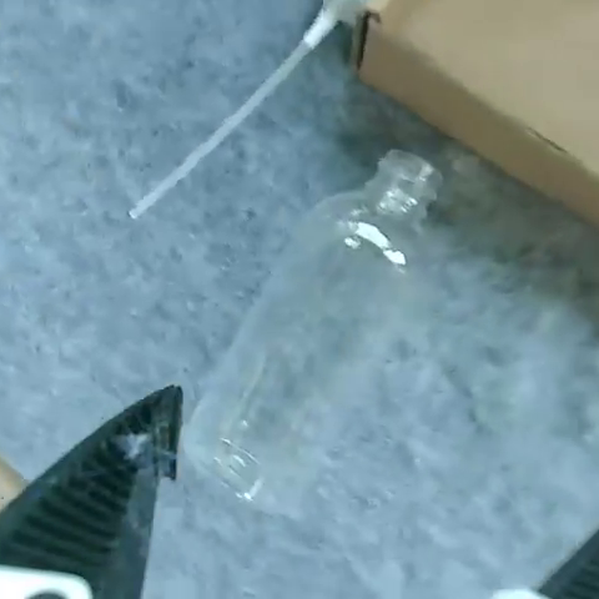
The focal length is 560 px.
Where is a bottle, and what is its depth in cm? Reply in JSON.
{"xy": [257, 429], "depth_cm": 19.7}
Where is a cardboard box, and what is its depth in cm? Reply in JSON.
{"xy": [516, 77], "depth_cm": 18.1}
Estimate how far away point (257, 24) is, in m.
0.195
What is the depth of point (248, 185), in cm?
19.6
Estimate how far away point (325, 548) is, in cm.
19.4
